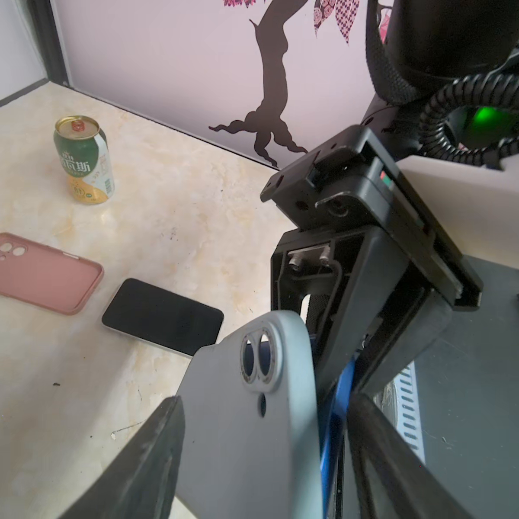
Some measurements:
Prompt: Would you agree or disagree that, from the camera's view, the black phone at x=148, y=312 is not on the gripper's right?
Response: agree

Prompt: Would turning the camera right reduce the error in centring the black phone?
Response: no

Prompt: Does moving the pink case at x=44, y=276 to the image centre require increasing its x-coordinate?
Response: yes

